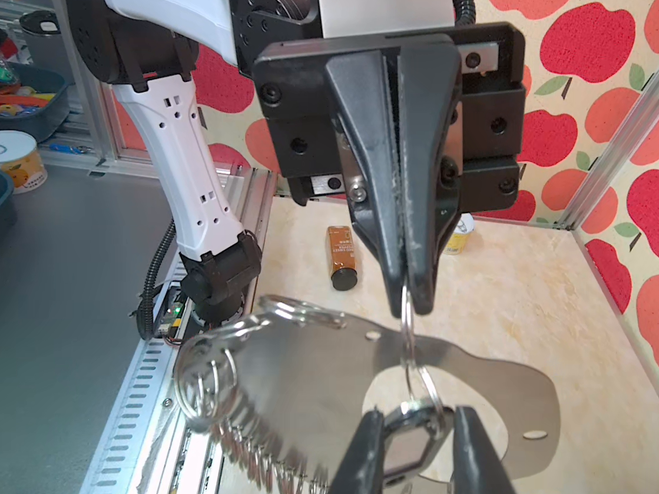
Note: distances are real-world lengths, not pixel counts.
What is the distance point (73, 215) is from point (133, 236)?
100 millimetres

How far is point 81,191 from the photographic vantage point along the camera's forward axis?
0.779 m

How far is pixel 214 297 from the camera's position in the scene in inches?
21.39

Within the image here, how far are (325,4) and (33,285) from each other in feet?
2.167

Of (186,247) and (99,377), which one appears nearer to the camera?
(186,247)

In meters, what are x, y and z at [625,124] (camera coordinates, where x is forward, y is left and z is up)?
(0.721, -0.636, 0.245)

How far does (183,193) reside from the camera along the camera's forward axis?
1.583 ft

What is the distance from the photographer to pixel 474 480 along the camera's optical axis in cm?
7.1

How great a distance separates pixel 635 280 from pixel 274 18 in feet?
2.783

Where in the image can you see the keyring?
(410, 348)

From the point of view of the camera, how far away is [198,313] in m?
0.604

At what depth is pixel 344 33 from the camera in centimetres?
14.8

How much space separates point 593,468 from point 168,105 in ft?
2.348

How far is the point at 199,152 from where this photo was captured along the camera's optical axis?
1.571ft

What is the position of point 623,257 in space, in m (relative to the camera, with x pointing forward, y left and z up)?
(0.752, -0.639, -0.025)

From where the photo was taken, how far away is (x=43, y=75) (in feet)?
2.928

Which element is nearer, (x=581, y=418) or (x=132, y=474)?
(x=132, y=474)

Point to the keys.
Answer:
(406, 451)

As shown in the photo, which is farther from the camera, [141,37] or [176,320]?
[176,320]
